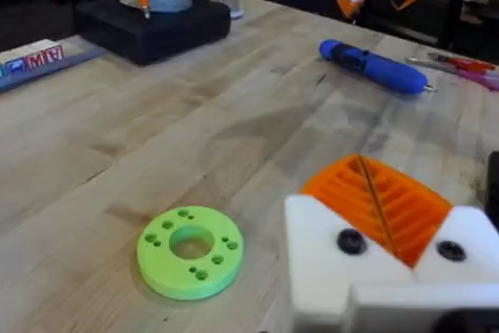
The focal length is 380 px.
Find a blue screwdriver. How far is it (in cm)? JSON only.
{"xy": [390, 74], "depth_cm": 64.6}
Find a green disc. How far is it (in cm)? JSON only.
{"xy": [189, 244], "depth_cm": 34.2}
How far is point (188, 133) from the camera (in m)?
0.49
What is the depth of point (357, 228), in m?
0.12
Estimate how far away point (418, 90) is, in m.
0.63
